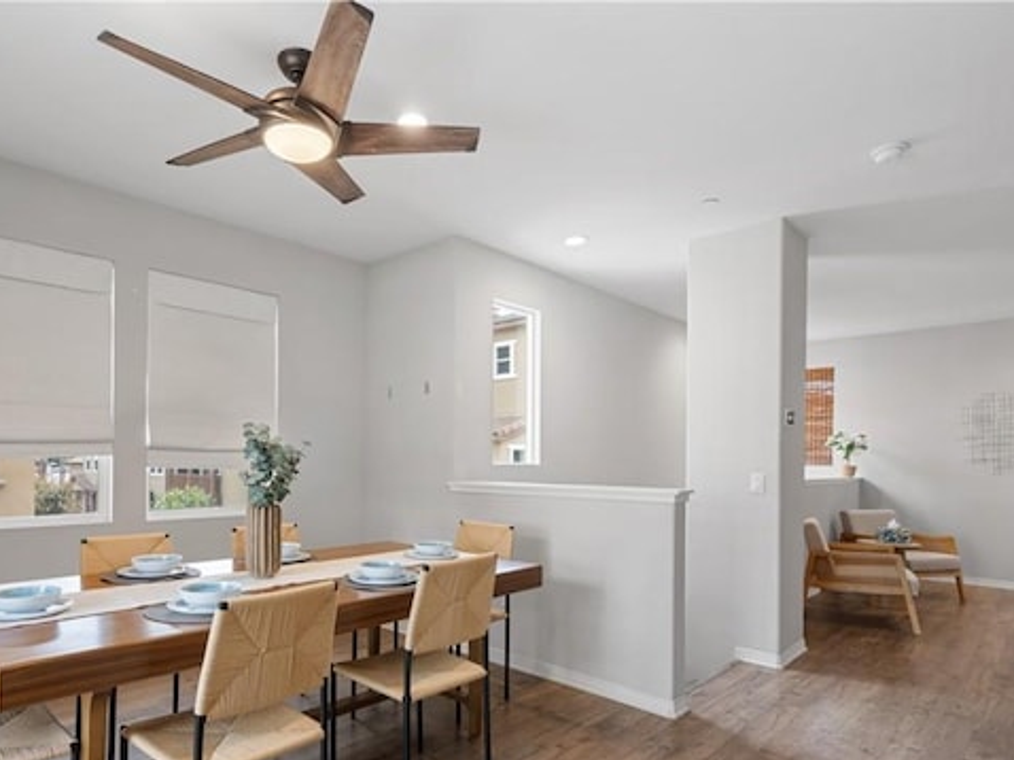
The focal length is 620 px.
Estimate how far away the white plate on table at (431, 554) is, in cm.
302.1
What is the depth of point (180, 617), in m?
1.98
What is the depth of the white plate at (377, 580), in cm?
252.0
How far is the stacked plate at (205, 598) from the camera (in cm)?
206.7
